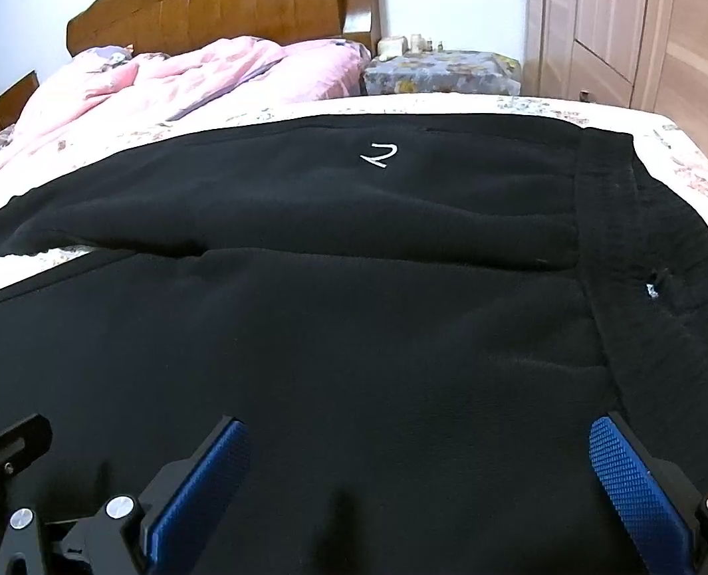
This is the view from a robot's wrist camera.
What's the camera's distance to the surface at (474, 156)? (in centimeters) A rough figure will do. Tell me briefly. Approximately 29 centimetres.
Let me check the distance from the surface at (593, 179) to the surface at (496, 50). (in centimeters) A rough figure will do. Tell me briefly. Looks like 162 centimetres.
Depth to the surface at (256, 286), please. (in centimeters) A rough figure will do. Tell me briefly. Roughly 21 centimetres.
